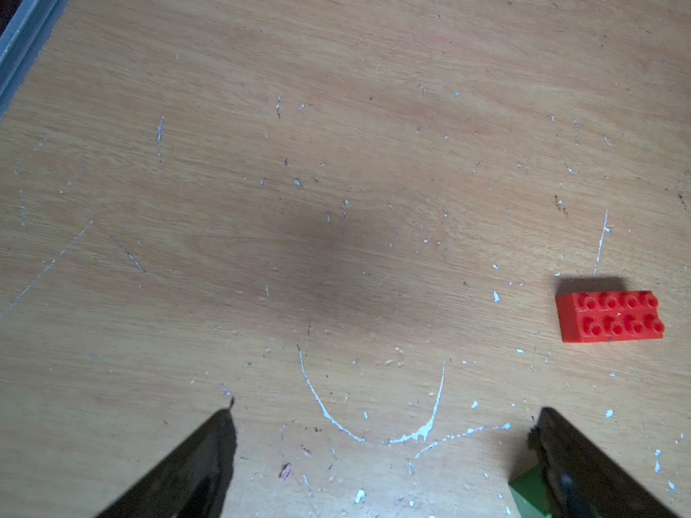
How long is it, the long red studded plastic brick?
6.8 cm.

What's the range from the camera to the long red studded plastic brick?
21.8 cm.

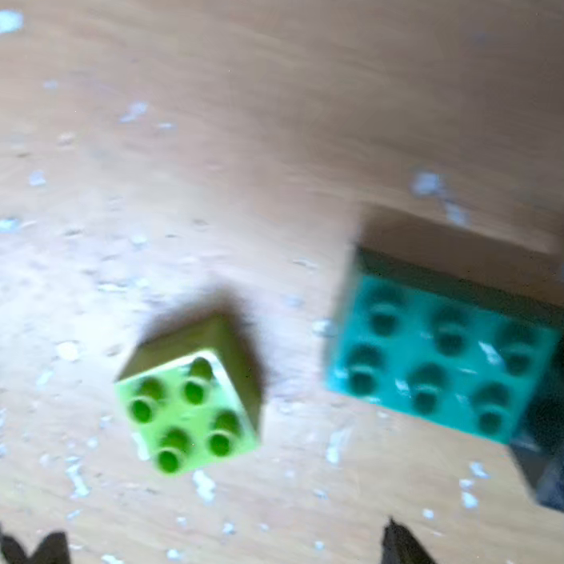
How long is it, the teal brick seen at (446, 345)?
4.9 cm.

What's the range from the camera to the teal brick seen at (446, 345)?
12.8 cm.

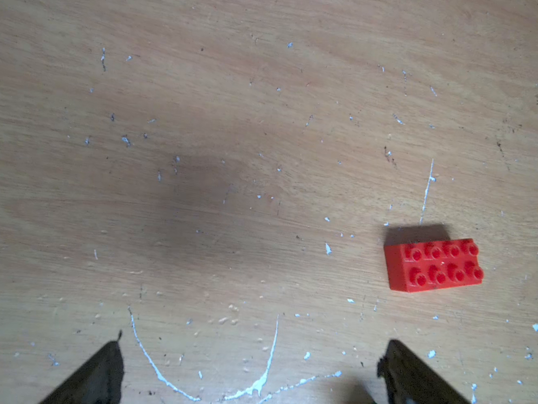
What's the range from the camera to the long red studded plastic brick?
20.1 cm.

